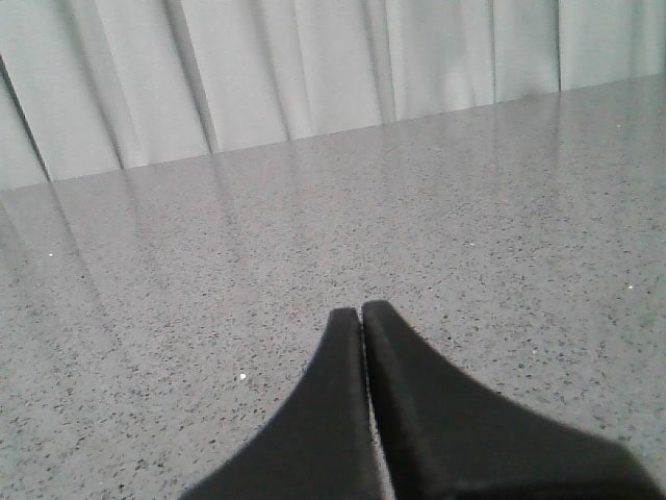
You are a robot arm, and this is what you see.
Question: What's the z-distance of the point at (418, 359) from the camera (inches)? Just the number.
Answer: 3.3

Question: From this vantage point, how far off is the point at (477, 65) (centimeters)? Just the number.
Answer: 70.5

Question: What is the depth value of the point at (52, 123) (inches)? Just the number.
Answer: 27.7

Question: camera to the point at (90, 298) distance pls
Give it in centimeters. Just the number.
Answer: 39.0

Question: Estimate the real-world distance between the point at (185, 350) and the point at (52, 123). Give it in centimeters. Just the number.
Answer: 53.5

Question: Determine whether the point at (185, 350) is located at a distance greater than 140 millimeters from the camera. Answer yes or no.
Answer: Yes

